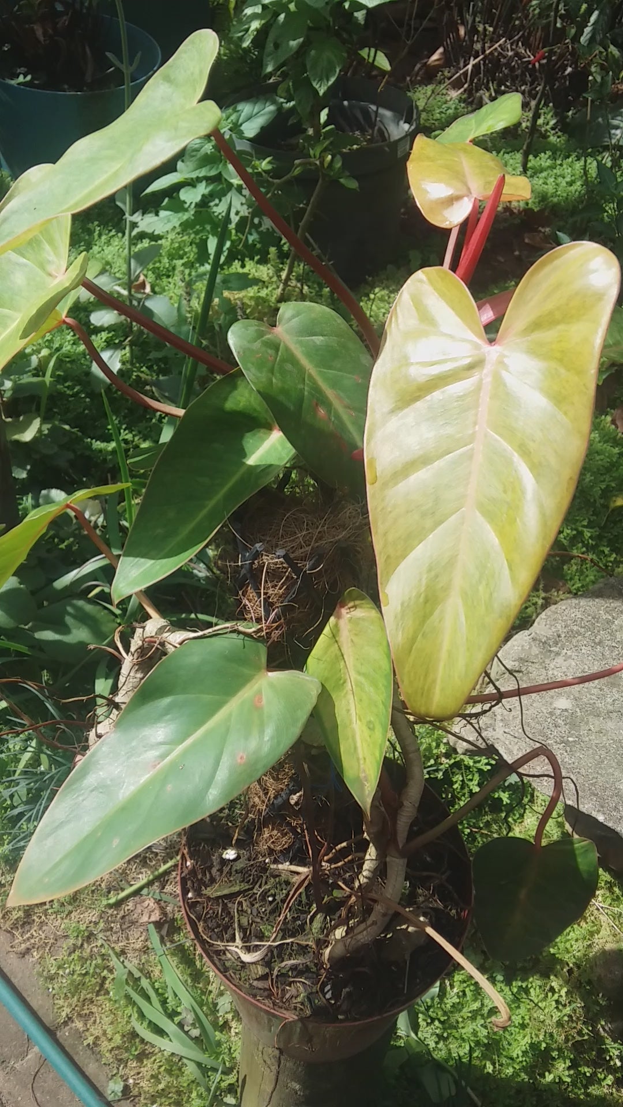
Okay, the terracotta pot @ <316, 1028> versus the leaf with orange spots @ <168, 761>: which one's closer to the camera?
Answer: The leaf with orange spots
Find out if the variegated yellow-green leaf @ <478, 458> is farther than 1200 mm from the camera
Answer: No
Between point <438, 599> and point <585, 721>, which is further from where the shot was taken?
Answer: Point <585, 721>
